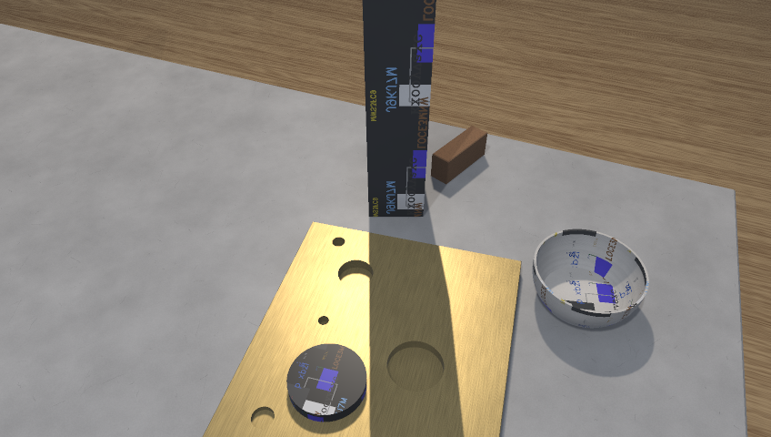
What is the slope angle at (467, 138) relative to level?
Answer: about 1°
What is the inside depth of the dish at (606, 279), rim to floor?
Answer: about 3.1 centimetres
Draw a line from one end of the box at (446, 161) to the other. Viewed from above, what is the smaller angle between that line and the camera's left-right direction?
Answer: about 48°
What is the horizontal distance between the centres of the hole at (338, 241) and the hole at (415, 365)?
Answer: about 13.0 centimetres
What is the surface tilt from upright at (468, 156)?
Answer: about 0°
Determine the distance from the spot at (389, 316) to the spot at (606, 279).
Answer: about 17.8 centimetres
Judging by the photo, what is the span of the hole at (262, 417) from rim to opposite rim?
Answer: about 1.5 centimetres
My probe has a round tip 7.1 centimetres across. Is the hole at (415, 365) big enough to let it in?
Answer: no
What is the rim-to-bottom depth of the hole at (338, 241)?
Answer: about 1.0 centimetres
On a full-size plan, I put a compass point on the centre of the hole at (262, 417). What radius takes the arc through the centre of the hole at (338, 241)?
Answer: about 15.8 centimetres
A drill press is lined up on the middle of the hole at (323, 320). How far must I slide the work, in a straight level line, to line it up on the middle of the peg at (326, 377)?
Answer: about 5.2 centimetres
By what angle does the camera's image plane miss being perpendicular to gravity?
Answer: about 46°
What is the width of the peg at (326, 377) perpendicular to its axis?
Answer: about 5.2 centimetres
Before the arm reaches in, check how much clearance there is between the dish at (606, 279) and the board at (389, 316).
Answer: about 1.1 centimetres
